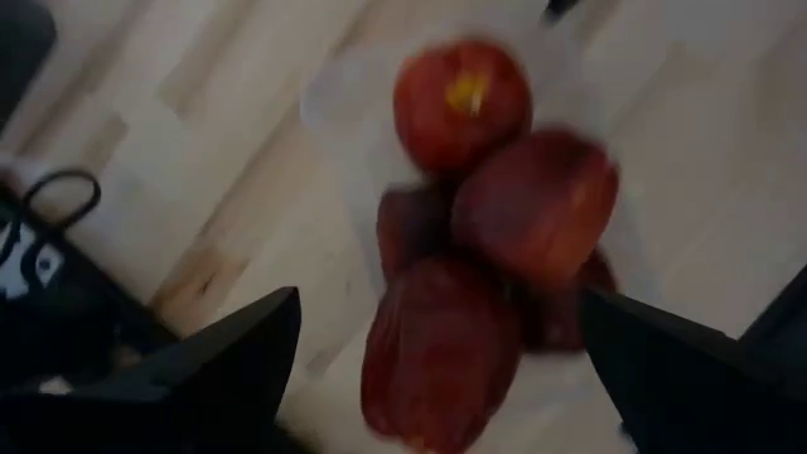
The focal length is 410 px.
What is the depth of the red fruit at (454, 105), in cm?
20.8
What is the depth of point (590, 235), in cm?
17.9
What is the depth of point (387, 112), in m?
0.289
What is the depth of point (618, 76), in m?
0.272
